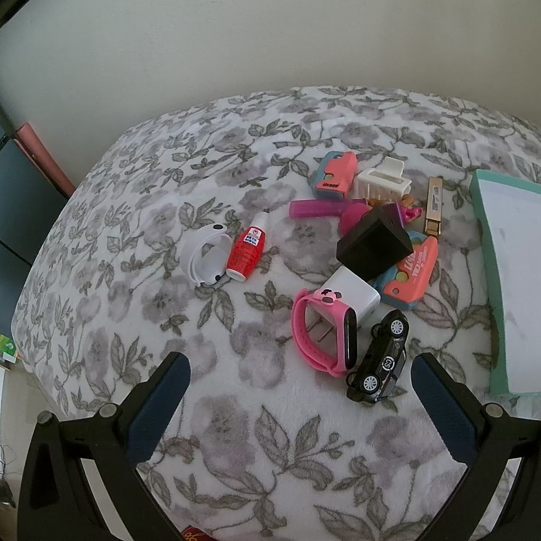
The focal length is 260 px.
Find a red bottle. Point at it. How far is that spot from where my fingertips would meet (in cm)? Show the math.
Where the fingertips would meet: pixel (298, 348), depth ~ 13.1 cm
Red bottle: pixel (247, 251), depth ~ 24.7 cm
Forward = object depth - fingertip depth = 24.7 - 13.1 = 11.6 cm
Right of the fingertips ~ -5.0 cm
Down from the fingertips ~ -6.2 cm
Distance = sqrt(forward**2 + right**2 + down**2) = sqrt(11.6**2 + (-5.0)**2 + (-6.2)**2) = 14.1 cm
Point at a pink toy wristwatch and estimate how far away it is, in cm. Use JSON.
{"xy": [325, 301], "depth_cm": 18.0}
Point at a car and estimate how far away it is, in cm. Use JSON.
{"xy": [374, 380], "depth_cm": 16.2}
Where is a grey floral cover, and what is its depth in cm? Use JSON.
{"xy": [265, 449], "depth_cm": 17.9}
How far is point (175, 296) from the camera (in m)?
0.263
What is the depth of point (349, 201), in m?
0.260
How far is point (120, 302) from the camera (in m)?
0.277
